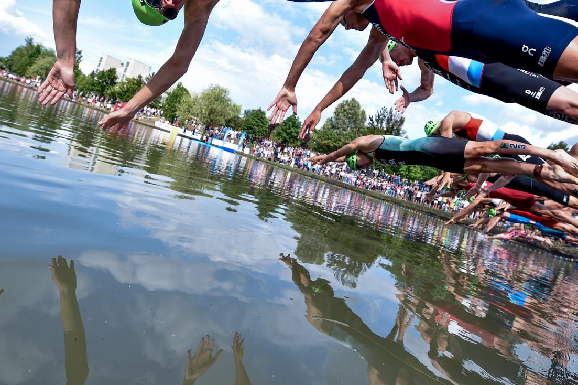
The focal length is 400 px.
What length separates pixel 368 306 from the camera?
266 cm

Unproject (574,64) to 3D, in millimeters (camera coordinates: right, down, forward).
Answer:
(1414, -634, 1817)

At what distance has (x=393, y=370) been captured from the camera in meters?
1.86

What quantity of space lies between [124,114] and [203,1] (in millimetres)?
1243

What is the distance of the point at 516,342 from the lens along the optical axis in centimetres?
283

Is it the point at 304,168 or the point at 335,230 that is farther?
the point at 304,168

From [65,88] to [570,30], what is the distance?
357cm

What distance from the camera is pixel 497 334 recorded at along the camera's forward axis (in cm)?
286

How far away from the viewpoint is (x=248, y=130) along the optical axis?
256ft

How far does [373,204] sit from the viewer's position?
807 inches

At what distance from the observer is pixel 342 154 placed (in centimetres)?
702

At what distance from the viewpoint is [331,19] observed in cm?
333

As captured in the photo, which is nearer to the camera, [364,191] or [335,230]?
[335,230]

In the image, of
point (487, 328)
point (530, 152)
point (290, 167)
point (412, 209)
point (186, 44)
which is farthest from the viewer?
point (290, 167)

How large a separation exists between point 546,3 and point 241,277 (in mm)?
3386

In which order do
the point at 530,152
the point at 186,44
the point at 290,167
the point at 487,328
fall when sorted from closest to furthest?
the point at 487,328
the point at 186,44
the point at 530,152
the point at 290,167

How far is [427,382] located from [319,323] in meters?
0.60

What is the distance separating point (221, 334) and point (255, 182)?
28.4 ft

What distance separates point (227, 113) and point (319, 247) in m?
66.3

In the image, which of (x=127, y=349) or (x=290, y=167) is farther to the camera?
(x=290, y=167)

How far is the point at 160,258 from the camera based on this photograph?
8.06 feet

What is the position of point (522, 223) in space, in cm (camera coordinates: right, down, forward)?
(1615, 214, 2639)

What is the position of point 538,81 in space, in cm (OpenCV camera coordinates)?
(253, -113, 376)
